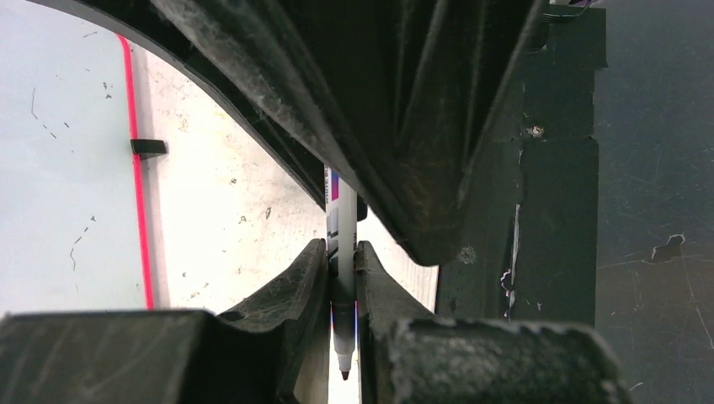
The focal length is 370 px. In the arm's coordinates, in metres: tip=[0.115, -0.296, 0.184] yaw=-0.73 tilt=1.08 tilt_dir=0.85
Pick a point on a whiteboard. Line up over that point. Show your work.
Whiteboard: pixel (70, 246)
Spot straight below the gripper: (342, 248)
Offset right in the image ≈ -0.203 m
Offset up in the image ≈ 0.008 m
Image right, in the arm's axes = (cos(yaw), sin(yaw)) = (cos(-0.73), sin(-0.73)) = (0.745, -0.667)
Image up, in the arm's axes = (-sin(yaw), cos(yaw)) = (0.667, 0.745)
Move = offset right × image right + offset up × image up = -0.203 × (0.745, -0.667) + 0.008 × (0.667, 0.745) = (-0.146, 0.141) m
Target = tip + move = (0.115, -0.296) + (-0.146, 0.141) = (-0.031, -0.155) m
Distance to move = √((-0.146)² + 0.141²) = 0.203 m
Lined up to begin with (within 0.02 m)? 0.203 ≥ 0.02, so no
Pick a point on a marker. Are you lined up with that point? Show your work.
Marker: pixel (340, 197)
Spot straight below the gripper: (342, 248)
Offset right in the image ≈ 0.001 m
Offset up in the image ≈ 0.013 m
Image right, in the arm's axes = (cos(yaw), sin(yaw)) = (cos(-0.73), sin(-0.73)) = (0.745, -0.667)
Image up, in the arm's axes = (-sin(yaw), cos(yaw)) = (0.667, 0.745)
Move = offset right × image right + offset up × image up = 0.001 × (0.745, -0.667) + 0.013 × (0.667, 0.745) = (0.009, 0.009) m
Target = tip + move = (0.115, -0.296) + (0.009, 0.009) = (0.124, -0.287) m
Distance to move = √(0.009² + 0.009²) = 0.013 m
Lined up (within 0.02 m)? 0.013 < 0.02, so yes
